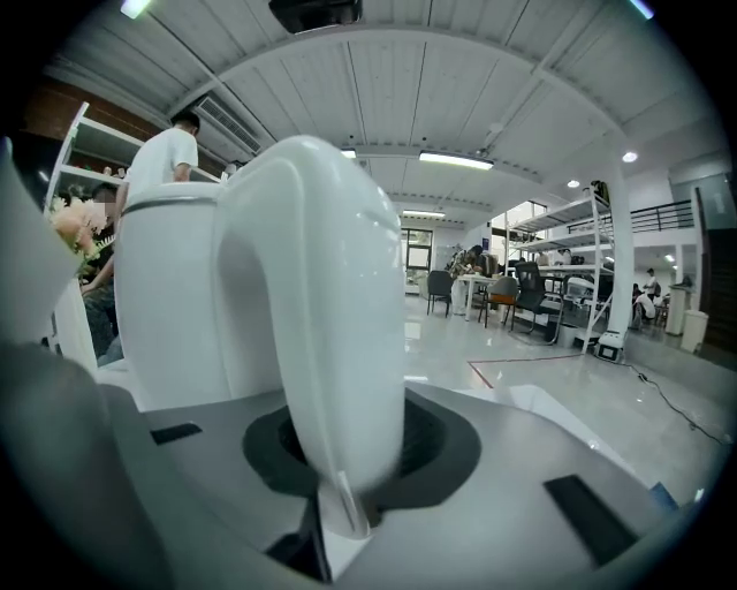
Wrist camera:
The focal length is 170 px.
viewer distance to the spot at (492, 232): 15.8 feet
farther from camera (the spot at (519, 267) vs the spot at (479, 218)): the spot at (479, 218)
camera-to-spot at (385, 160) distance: 9.7 feet
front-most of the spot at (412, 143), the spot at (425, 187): the spot at (412, 143)
